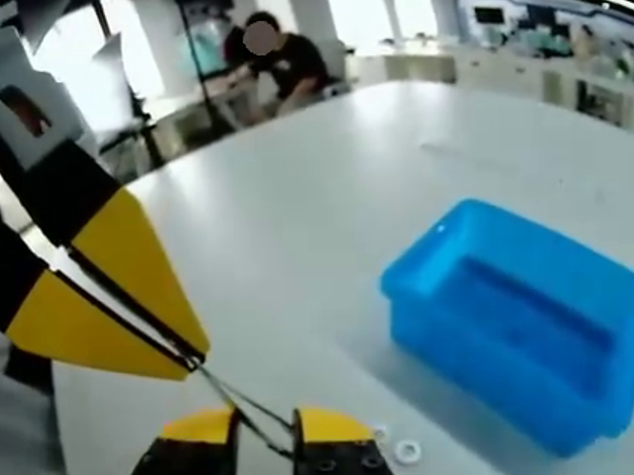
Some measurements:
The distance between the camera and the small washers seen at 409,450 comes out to 0.14 m.
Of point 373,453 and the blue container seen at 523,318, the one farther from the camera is the blue container seen at 523,318.
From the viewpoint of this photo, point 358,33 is 4.11 m away.
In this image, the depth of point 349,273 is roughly 0.27 m.
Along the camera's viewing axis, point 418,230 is 0.30 m out.
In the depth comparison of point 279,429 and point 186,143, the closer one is point 279,429.
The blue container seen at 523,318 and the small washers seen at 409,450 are 0.13 m apart.
